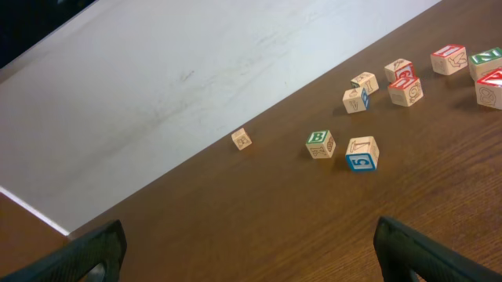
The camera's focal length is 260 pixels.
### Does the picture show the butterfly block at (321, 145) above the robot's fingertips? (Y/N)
Y.

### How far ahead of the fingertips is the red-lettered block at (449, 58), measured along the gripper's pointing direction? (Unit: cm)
It's 31.0 cm.

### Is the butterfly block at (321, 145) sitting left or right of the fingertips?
Right for the butterfly block at (321, 145).

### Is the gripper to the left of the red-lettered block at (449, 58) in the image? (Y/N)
Y.

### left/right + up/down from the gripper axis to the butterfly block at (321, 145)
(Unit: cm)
Move the gripper 10.1 cm right and 9.3 cm down.

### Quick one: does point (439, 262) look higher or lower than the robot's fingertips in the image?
In the image, point (439, 262) appears lower than the robot's fingertips.

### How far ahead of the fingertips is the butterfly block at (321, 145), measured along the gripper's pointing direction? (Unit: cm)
25.4 cm more.

